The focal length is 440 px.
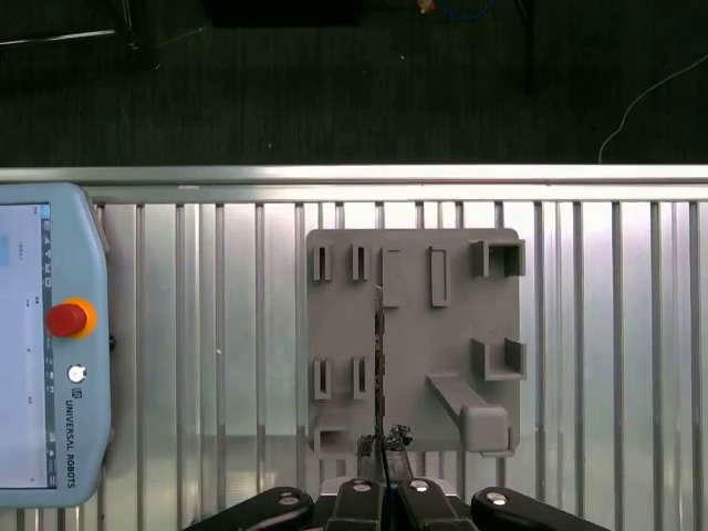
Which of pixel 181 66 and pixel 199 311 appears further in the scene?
pixel 181 66

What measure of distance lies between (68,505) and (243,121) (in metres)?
1.07

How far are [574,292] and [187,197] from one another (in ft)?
1.30

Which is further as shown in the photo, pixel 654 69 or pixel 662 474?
pixel 654 69

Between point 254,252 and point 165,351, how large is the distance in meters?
0.13

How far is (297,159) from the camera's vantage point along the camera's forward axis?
1.25 metres

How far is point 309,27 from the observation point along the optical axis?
1.25 m

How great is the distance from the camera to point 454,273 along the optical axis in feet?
1.40

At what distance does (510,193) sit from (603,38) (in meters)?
1.19

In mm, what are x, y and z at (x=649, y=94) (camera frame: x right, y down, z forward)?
(877, -522, 1278)

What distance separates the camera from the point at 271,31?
1.25 meters

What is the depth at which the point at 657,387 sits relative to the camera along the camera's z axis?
1.430 ft

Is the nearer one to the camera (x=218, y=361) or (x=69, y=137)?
(x=218, y=361)

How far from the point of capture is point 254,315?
1.418 feet

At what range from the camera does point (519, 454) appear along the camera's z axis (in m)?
0.43

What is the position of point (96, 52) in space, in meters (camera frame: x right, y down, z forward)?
(-0.733, -0.627, 1.242)

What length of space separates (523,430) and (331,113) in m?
1.04

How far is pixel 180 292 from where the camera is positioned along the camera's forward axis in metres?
0.43

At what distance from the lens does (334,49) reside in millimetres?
1251

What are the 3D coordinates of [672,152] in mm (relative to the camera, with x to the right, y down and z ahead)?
(942, -352, 1277)

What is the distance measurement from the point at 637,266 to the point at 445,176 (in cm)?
21.4
